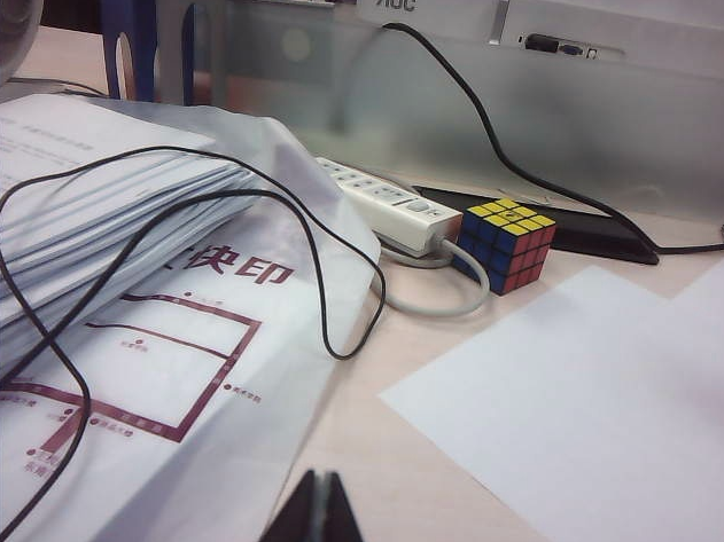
sensor-to-pixel (661, 169) distance (millimetres):
624
distance from camera to pixel (703, 125) (millimetres):
591
distant one of pixel (117, 229), pixel (518, 301):
pixel (518, 301)
nearer to lens (pixel (287, 238) / pixel (293, 500)):
pixel (293, 500)
